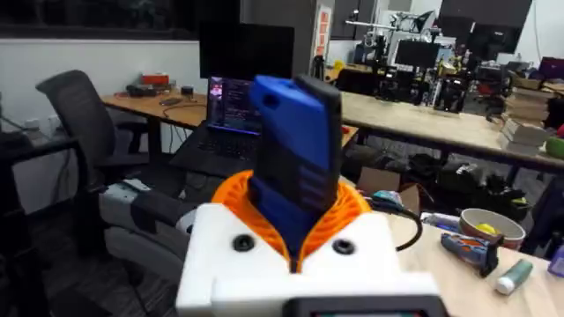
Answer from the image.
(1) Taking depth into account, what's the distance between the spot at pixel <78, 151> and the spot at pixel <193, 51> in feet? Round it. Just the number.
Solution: 5
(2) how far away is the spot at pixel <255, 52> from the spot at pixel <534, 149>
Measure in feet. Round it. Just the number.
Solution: 6
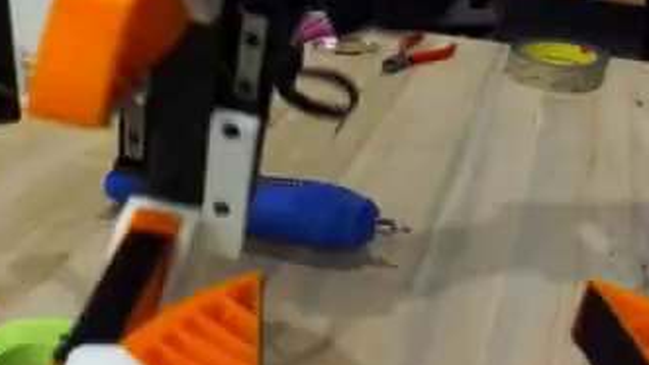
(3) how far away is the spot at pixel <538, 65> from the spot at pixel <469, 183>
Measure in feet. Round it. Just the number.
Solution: 1
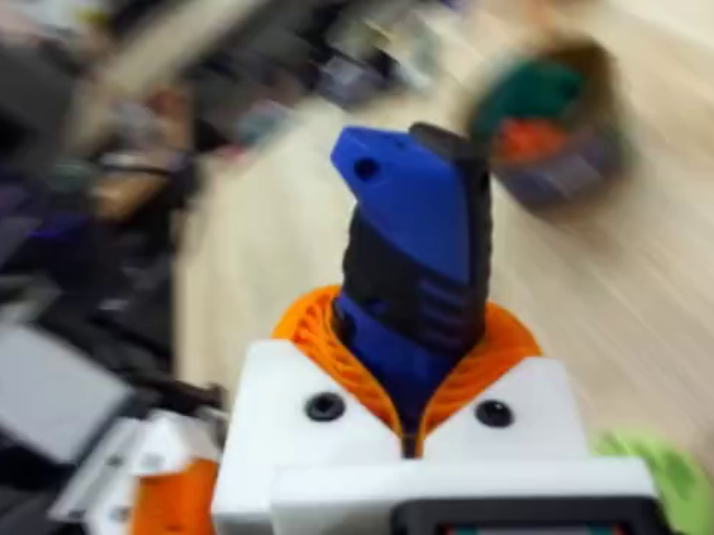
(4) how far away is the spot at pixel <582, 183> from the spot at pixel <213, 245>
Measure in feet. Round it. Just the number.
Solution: 2
